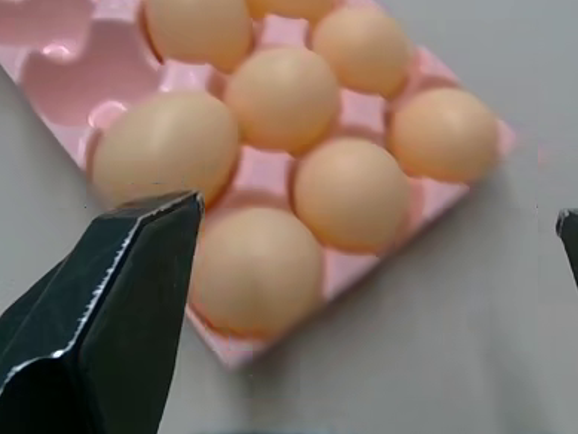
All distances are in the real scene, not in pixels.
Please compute the straight-line distance between pixel (158, 69) and pixel (226, 161). 5.8cm
Please compute the straight-line distance between pixel (97, 226) and pixel (78, 208). 15.6cm
Please compute the straight-line distance between pixel (173, 92) and pixel (69, 312). 13.9cm
Which is farther from the spot the photo was taken from, pixel (158, 69) or pixel (69, 312)? pixel (158, 69)
